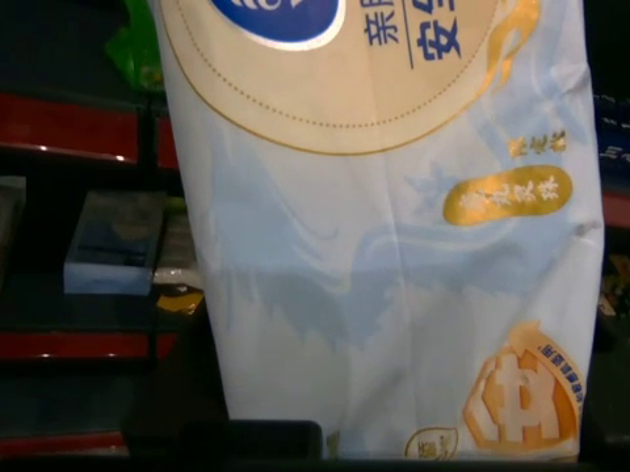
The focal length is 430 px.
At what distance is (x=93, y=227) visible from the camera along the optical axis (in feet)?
2.34

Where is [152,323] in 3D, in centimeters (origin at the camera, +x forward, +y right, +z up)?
(69.1, -25.2, -13.6)

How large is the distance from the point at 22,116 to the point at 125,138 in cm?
7.0

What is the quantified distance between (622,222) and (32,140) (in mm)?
627

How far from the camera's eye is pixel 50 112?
0.35 metres

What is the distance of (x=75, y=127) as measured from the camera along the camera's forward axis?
1.159 feet

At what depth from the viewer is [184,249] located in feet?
2.40

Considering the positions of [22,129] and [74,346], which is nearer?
[22,129]

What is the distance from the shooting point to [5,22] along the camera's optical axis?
37.8cm

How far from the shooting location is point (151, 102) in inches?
14.28

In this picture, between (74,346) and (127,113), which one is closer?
(127,113)

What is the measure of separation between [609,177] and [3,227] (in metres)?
0.85

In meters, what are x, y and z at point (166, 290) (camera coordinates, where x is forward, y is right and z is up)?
(0.710, -0.238, -0.088)

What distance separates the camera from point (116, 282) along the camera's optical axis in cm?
68.6

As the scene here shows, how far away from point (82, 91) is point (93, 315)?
1.384 feet

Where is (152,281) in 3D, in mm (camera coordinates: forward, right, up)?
(698, -254, -72)

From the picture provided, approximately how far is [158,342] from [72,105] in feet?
1.42

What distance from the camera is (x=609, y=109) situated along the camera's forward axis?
0.52m

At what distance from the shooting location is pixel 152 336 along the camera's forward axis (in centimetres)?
68.6

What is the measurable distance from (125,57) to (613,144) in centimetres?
52.5
